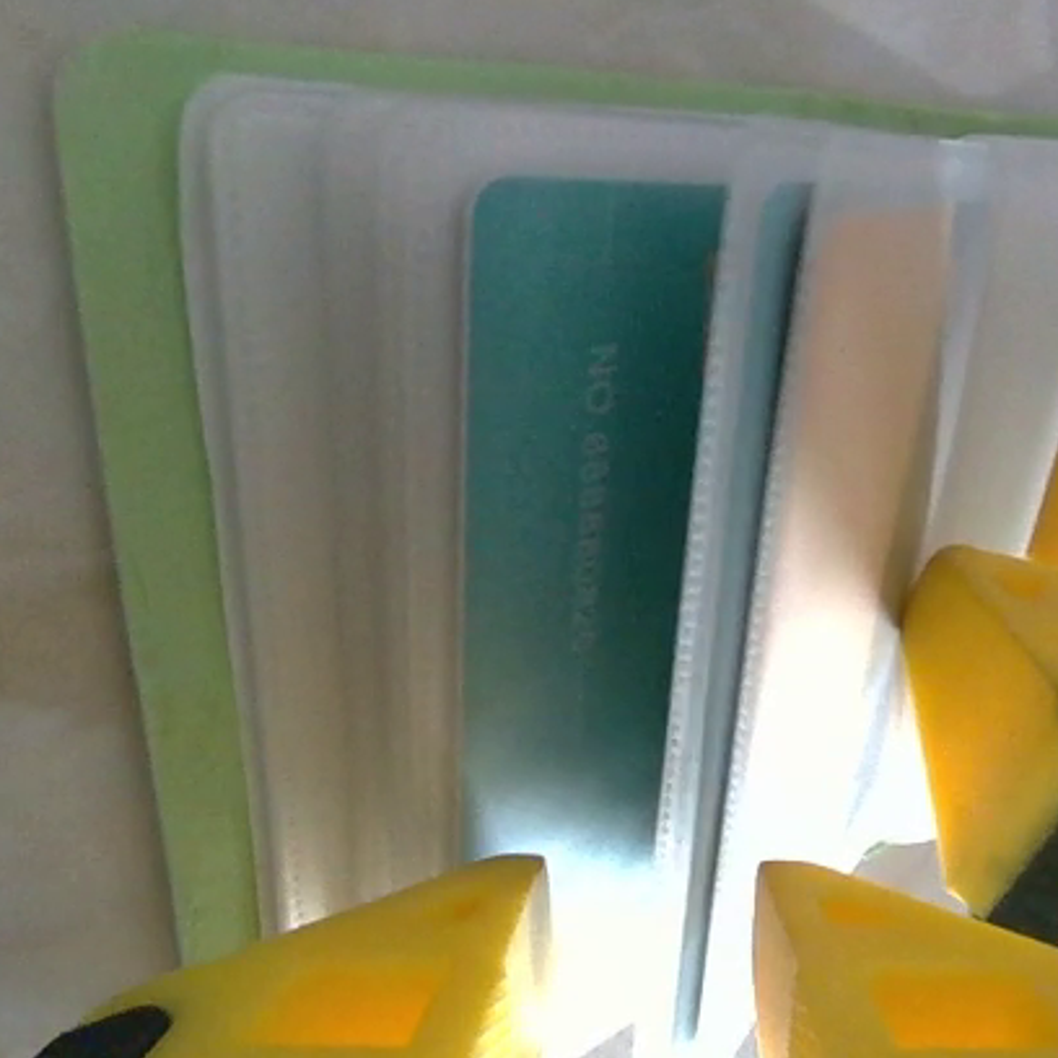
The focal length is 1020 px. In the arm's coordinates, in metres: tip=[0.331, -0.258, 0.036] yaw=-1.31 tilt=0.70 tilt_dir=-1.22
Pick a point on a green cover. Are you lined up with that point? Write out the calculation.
Green cover: pixel (123, 89)
Spot straight below the gripper: (558, 828)
Error right in the image ≈ -0.027 m
Error up in the image ≈ 0.069 m
Image right, in the arm's axes = (cos(yaw), sin(yaw)) = (cos(-1.31), sin(-1.31)) = (0.258, -0.966)
Image up, in the arm's axes = (-sin(yaw), cos(yaw)) = (0.966, 0.258)
Move = error right × image right + error up × image up = -0.027 × (0.258, -0.966) + 0.069 × (0.966, 0.258) = (0.060, 0.044) m
Goal = tip + move = (0.331, -0.258) + (0.060, 0.044) = (0.391, -0.214) m
Length of the move = √(0.060² + 0.044²) = 0.074 m
Lined up (within 0.02 m)? 0.074 ≥ 0.02, so no
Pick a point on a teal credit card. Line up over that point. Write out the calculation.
Teal credit card: pixel (589, 289)
Spot straight below the gripper: (558, 828)
Error right in the image ≈ 0.005 m
Error up in the image ≈ 0.054 m
Image right, in the arm's axes = (cos(yaw), sin(yaw)) = (cos(-1.31), sin(-1.31)) = (0.258, -0.966)
Image up, in the arm's axes = (-sin(yaw), cos(yaw)) = (0.966, 0.258)
Move = error right × image right + error up × image up = 0.005 × (0.258, -0.966) + 0.054 × (0.966, 0.258) = (0.053, 0.009) m
Goal = tip + move = (0.331, -0.258) + (0.053, 0.009) = (0.384, -0.249) m
Length of the move = √(0.053² + 0.009²) = 0.054 m
Lined up before the move (within 0.02 m)? 0.054 ≥ 0.02, so no
